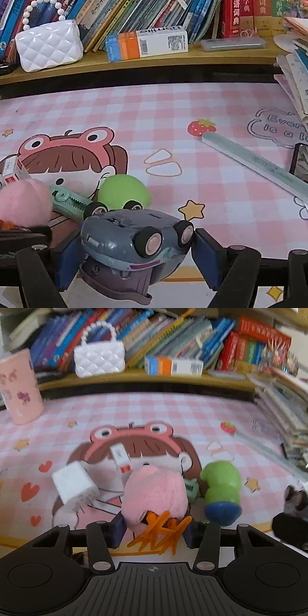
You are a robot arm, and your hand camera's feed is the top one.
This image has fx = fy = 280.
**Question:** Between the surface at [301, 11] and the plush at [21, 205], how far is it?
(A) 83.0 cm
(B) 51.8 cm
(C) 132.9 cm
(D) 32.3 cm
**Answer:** B

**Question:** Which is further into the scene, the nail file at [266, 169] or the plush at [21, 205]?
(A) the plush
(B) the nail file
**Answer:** B

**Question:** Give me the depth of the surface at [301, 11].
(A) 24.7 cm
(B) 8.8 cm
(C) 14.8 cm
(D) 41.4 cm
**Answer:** D

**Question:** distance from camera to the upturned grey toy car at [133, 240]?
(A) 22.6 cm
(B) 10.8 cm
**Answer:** B

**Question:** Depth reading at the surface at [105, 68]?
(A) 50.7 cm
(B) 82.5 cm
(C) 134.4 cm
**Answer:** A

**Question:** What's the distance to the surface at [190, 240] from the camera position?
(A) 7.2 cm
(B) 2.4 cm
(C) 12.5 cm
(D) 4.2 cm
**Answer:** C

